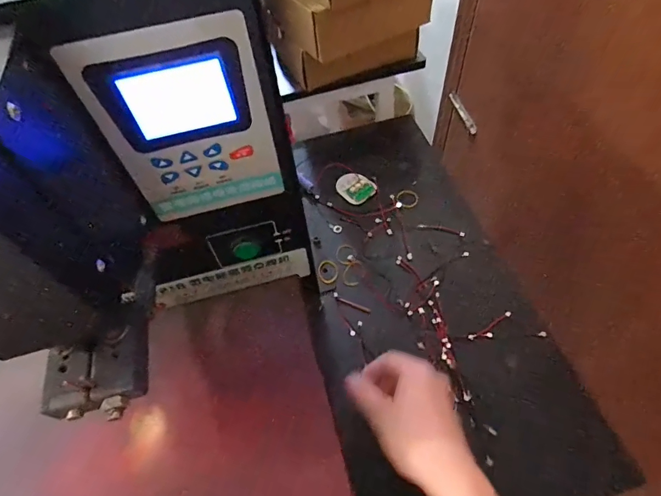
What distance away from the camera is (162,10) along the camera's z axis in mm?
224

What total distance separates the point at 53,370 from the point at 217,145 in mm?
183

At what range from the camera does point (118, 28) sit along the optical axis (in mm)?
223

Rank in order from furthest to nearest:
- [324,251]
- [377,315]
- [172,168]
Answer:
[324,251] → [377,315] → [172,168]

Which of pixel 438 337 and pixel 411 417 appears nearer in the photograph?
pixel 411 417

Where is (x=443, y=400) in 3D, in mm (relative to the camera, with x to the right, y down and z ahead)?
(92, 124, 329)

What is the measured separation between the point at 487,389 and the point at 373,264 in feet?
0.65

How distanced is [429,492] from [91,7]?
1.211ft

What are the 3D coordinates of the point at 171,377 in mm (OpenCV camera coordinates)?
(-133, 108, 339)

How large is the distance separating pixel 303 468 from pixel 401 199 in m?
0.40

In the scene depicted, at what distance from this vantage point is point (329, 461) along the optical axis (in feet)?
0.95

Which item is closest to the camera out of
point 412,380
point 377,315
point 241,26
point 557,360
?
point 241,26

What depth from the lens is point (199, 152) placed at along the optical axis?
29.9cm

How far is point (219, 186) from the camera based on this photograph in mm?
327

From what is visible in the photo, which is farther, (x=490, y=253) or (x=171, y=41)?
(x=490, y=253)

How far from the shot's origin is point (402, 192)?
0.60 meters

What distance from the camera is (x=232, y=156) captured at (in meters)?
0.31

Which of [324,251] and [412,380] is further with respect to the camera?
[324,251]

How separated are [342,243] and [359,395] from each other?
0.771 ft

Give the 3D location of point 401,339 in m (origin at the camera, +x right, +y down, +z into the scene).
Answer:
(0.083, 0.107, 0.474)

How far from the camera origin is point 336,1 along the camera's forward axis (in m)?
0.55

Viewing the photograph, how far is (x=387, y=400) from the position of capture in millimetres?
345

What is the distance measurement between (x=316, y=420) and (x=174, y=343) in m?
0.14
